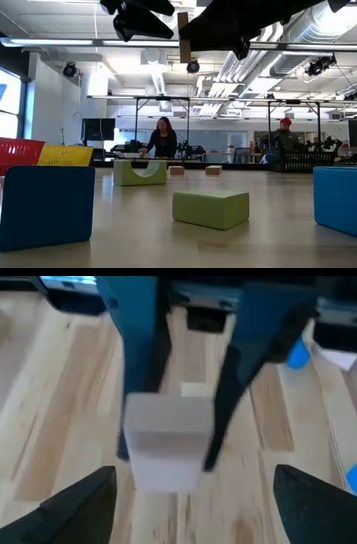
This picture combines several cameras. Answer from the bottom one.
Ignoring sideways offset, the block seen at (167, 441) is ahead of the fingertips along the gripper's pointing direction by 0.4 inches.
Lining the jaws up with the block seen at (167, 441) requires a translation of 0.5 inches to the left and 0.4 inches up.
